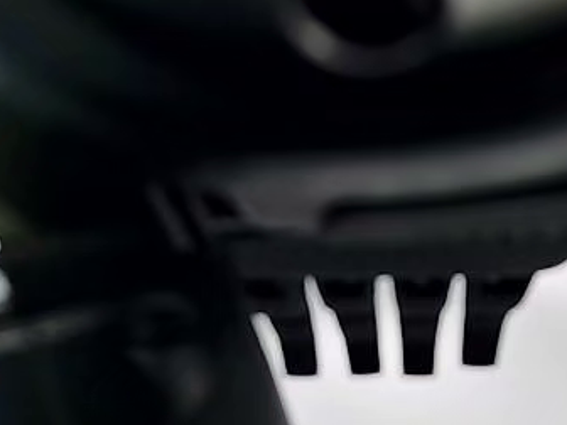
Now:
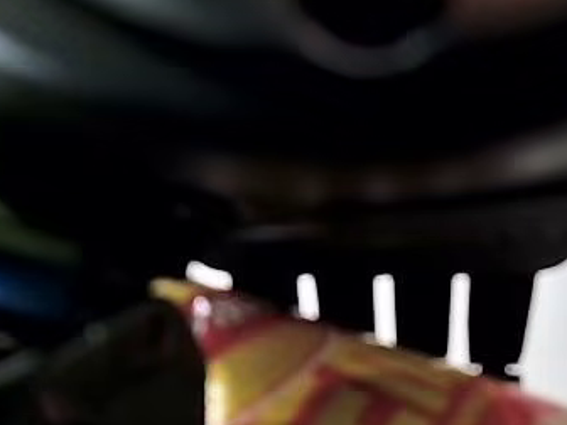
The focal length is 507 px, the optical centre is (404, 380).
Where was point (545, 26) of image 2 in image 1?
on the gripper
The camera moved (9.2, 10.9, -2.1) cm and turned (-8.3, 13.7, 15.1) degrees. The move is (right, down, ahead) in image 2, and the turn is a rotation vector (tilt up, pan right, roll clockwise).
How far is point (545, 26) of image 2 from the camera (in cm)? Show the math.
Same point in image 1: it moves with the camera, so can't triangulate
Estimated depth ~ 4.6 cm
